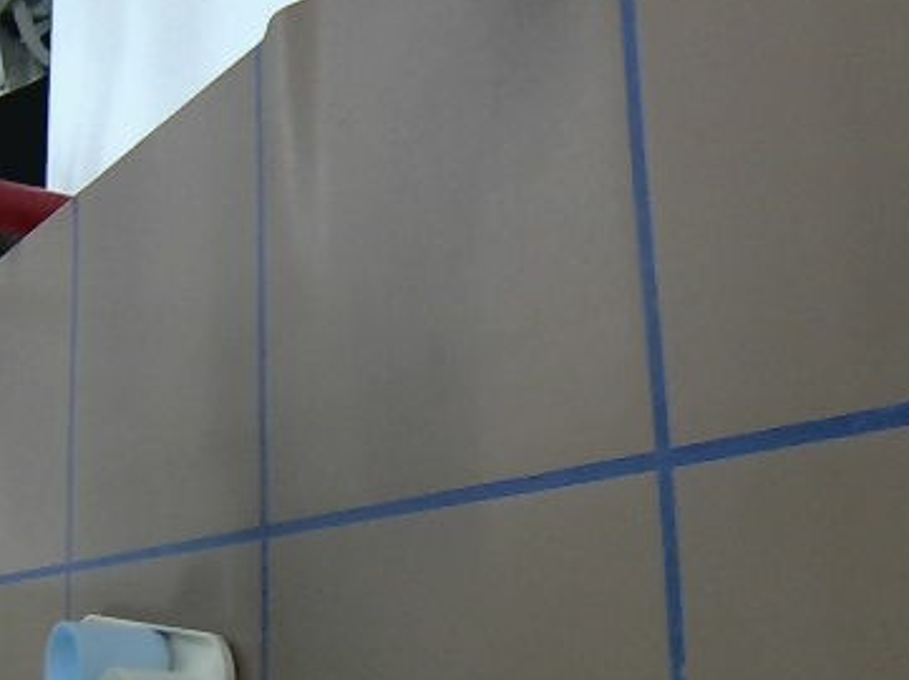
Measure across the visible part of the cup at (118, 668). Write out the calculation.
True size: about 10.0 cm
Edge pixels: (46, 668), (167, 668)
Size in the image = 167 - 46 = 121 px
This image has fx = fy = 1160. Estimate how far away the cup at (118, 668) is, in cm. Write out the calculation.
Distance from the camera = focal length * true size / size in the image = 1160 * 10.0 / 121 = 95.9 cm
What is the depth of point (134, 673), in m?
0.86
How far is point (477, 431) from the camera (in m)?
0.69
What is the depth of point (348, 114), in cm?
82.8
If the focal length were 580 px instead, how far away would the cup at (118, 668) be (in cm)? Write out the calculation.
Distance from the camera = focal length * true size / size in the image = 580 * 10.0 / 121 = 47.9 cm
